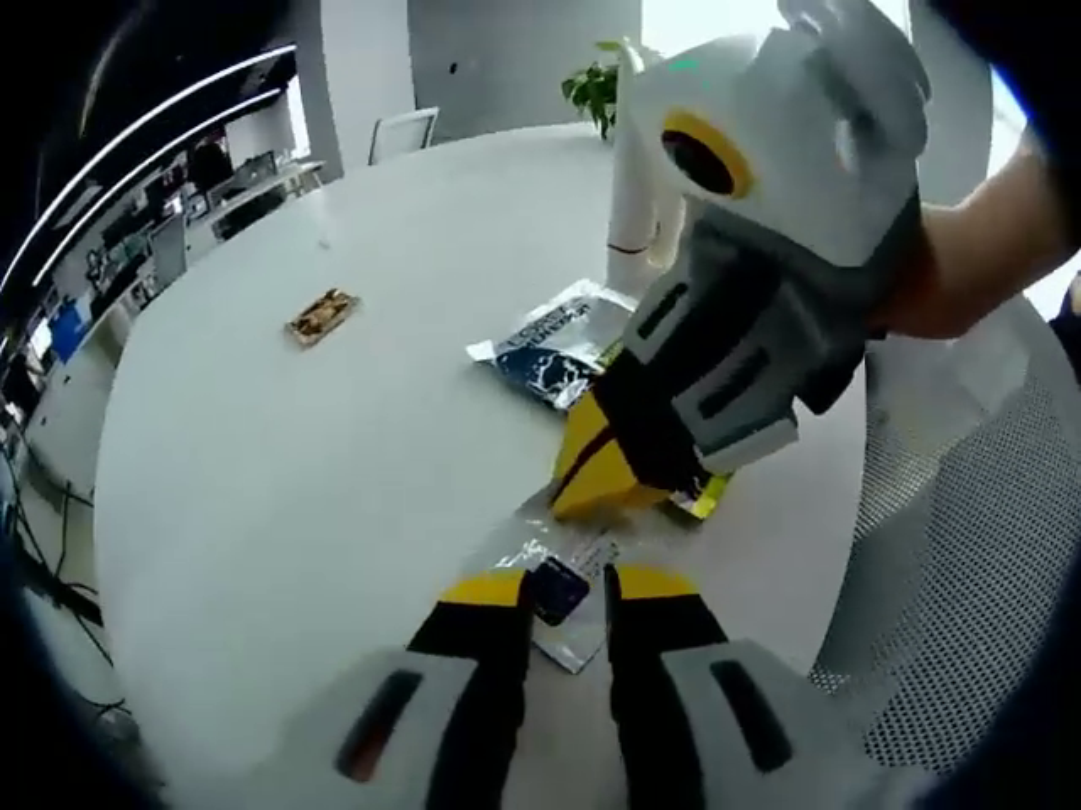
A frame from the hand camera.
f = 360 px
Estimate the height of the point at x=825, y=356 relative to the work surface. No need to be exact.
9cm
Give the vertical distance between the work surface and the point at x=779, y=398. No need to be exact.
8cm
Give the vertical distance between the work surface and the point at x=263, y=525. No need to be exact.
0cm
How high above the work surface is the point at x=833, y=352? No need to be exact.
10cm
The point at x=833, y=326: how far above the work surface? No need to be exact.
10cm
